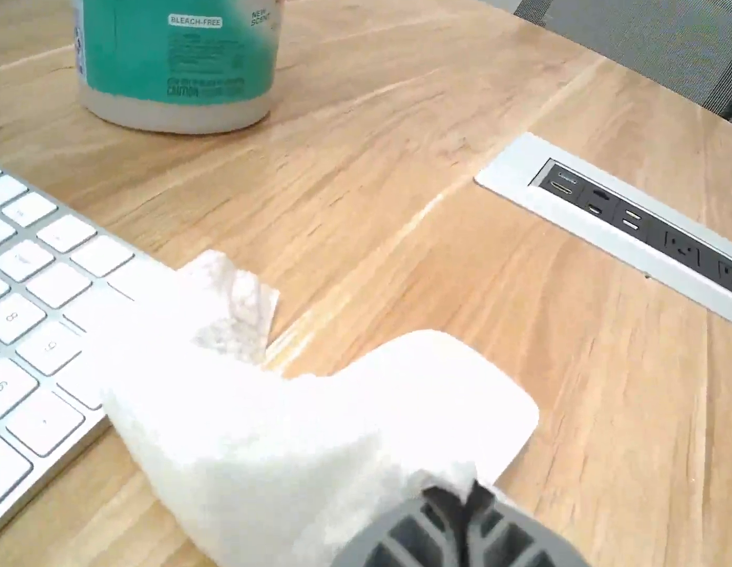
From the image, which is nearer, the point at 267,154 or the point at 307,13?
the point at 267,154

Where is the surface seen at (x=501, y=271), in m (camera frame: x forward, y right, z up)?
(0.247, 0.065, 0.008)

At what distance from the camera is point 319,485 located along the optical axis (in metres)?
0.12

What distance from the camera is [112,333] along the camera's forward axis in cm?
16.0

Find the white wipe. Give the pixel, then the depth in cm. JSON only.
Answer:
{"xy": [259, 446], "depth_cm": 12.2}

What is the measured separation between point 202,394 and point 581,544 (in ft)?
0.40

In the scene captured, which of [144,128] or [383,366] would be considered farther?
[144,128]

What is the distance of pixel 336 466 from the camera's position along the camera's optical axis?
0.397 feet

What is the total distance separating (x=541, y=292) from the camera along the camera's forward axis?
0.24 metres

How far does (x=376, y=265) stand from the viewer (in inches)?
9.04

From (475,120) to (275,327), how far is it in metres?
0.27

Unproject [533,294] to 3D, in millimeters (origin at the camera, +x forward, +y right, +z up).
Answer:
(240, 80, -3)

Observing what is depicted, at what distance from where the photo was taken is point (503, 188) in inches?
12.39

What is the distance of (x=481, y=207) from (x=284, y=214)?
114 millimetres

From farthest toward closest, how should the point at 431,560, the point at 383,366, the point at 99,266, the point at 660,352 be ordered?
1. the point at 660,352
2. the point at 99,266
3. the point at 383,366
4. the point at 431,560

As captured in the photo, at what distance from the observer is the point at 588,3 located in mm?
891

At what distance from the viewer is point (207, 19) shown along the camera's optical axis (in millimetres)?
241

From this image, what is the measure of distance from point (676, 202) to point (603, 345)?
0.23 metres
